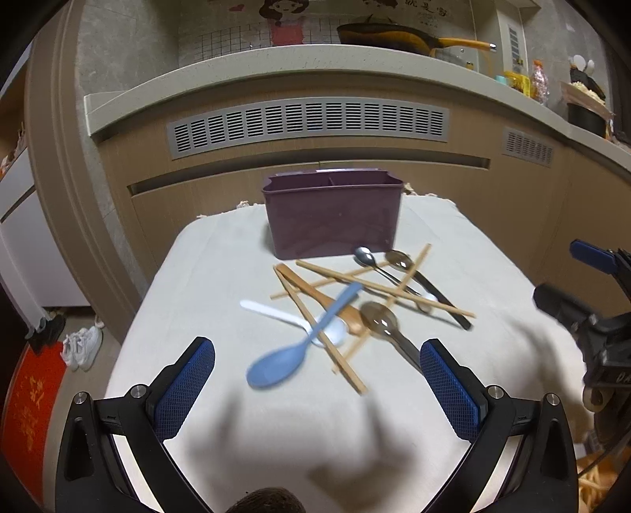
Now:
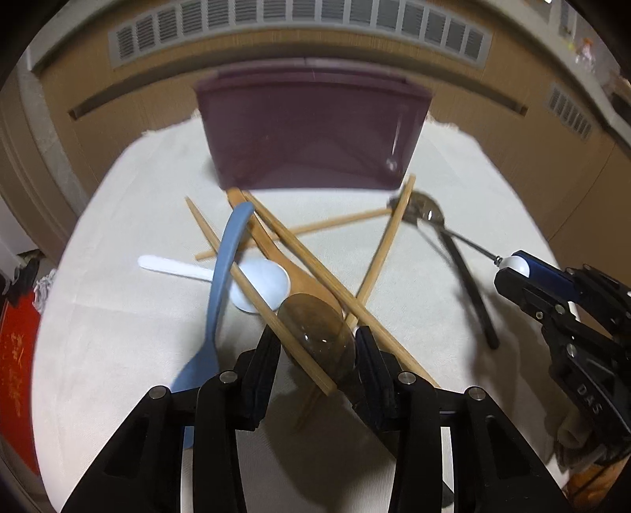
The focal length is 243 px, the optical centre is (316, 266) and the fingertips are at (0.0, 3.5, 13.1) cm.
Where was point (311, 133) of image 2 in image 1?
[337, 221]
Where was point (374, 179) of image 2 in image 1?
[376, 245]
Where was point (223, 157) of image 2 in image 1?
[286, 239]
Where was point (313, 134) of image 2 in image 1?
[338, 222]
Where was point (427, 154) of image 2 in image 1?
[410, 221]
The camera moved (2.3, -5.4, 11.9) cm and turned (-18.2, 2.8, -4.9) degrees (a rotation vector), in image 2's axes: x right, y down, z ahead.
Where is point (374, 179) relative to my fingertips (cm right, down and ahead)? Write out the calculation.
In image 1: (376, 245)
Lens distortion: too large to triangulate
Depth by eye ≈ 20.5 cm
Right of the camera ≈ 5.2 cm
Down from the camera ≈ -7.8 cm
Offset = (right, down, depth) - fingertips = (5.2, -7.8, 20.5) - (0.0, 3.5, 13.1) = (5.2, -11.3, 7.4) cm
Is that point where the fingertips would close? no
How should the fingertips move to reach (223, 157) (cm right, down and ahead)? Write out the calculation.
In image 1: (286, 239)
Lens distortion: too large to triangulate
Depth by eye ≈ 17.5 cm
Right of the camera ≈ -7.6 cm
Down from the camera ≈ -8.9 cm
Offset = (right, down, depth) - fingertips = (-7.6, -8.9, 17.5) - (0.0, 3.5, 13.1) = (-7.6, -12.4, 4.4) cm
Is that point where the fingertips would close? no
